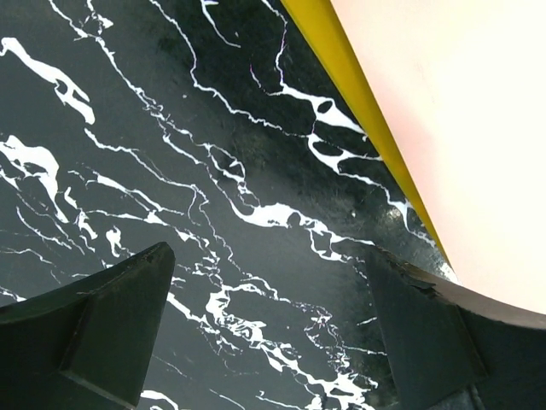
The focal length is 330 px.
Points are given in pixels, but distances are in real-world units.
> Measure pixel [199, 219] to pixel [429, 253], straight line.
12.9cm
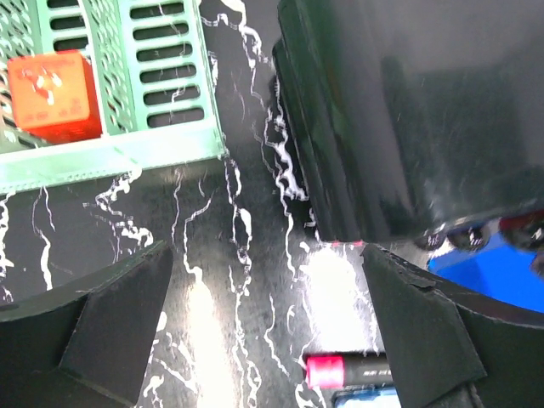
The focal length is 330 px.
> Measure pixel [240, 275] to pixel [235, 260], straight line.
1.6cm
